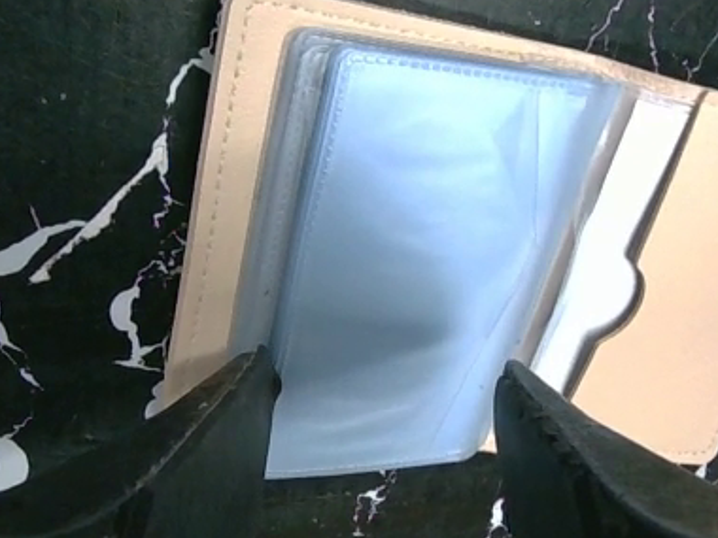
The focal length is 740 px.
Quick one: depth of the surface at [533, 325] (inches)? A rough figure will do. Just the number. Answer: 7
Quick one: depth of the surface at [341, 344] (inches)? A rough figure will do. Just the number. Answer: 6
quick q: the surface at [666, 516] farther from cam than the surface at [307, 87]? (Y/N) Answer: N
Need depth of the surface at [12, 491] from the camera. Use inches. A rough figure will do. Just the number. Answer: 3
